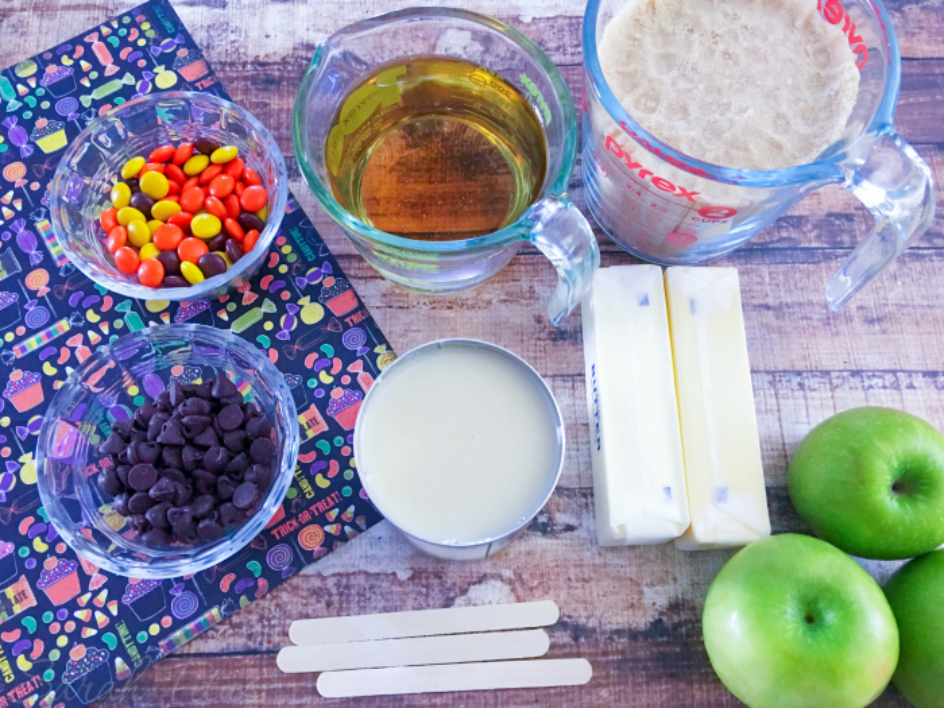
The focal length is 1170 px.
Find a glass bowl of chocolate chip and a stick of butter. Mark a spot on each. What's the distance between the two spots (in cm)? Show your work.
Glass bowl of chocolate chip: at (166, 452), depth ≈ 46.0 cm
Stick of butter: at (716, 410), depth ≈ 47.5 cm
Offset in the image plane ≈ 22.0 cm
Depth offset = 47.5 - 46.0 = 1.5 cm
Distance = sqrt(offset in the image plane^2 + depth offset^2) = sqrt(22.0^2 + 1.5^2) = 22.1 cm
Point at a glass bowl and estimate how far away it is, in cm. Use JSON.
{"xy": [118, 401], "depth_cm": 49.8}
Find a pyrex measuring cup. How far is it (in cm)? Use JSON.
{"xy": [494, 57], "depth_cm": 48.7}
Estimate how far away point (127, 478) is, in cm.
46.2
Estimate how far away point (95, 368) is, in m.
0.486
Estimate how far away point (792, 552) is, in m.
0.437
